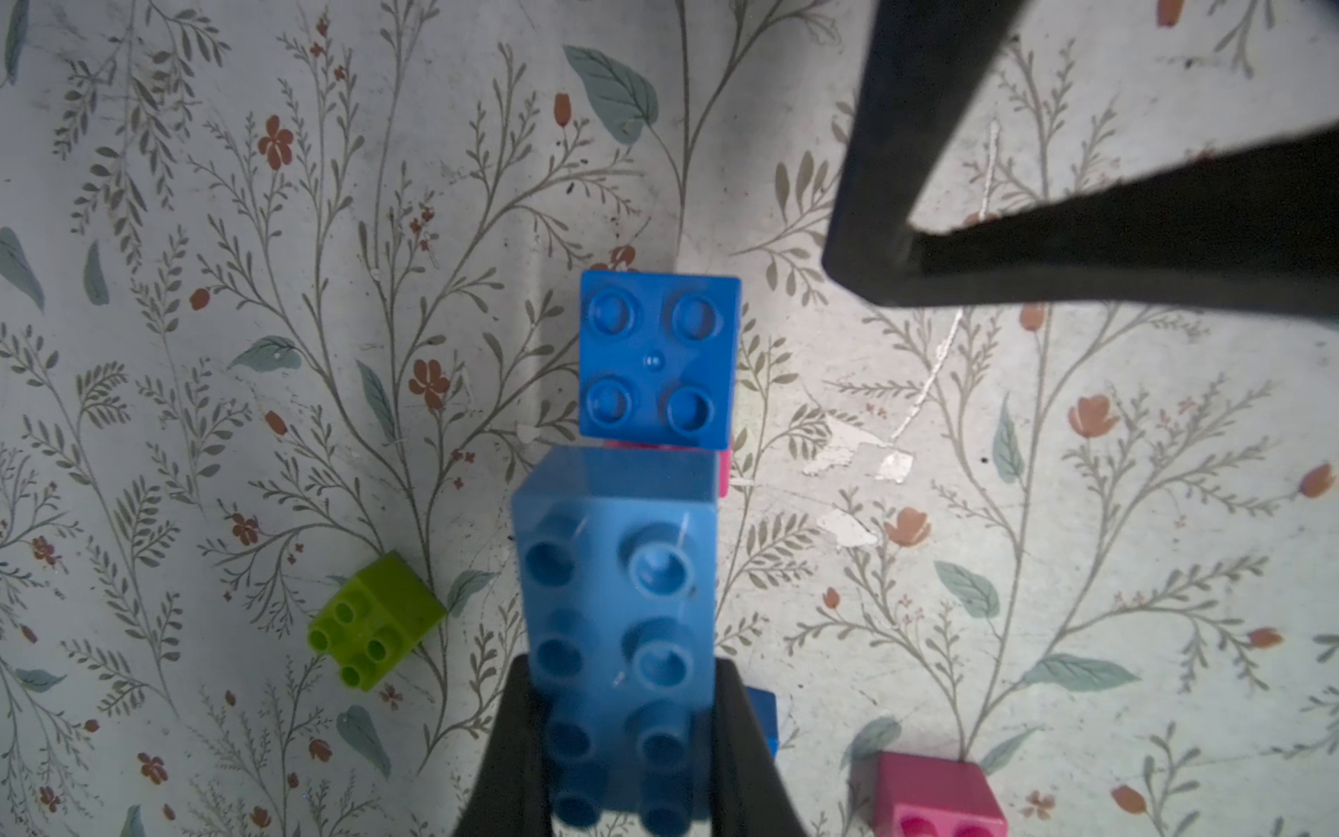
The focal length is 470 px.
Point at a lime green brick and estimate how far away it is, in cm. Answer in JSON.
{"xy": [383, 612], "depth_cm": 16.3}
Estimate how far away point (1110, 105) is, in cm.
12.0
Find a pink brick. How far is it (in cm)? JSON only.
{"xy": [936, 800], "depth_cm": 14.4}
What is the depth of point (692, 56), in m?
0.13
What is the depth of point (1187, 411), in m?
0.13
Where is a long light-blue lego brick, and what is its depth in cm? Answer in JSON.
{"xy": [611, 513], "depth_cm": 6.6}
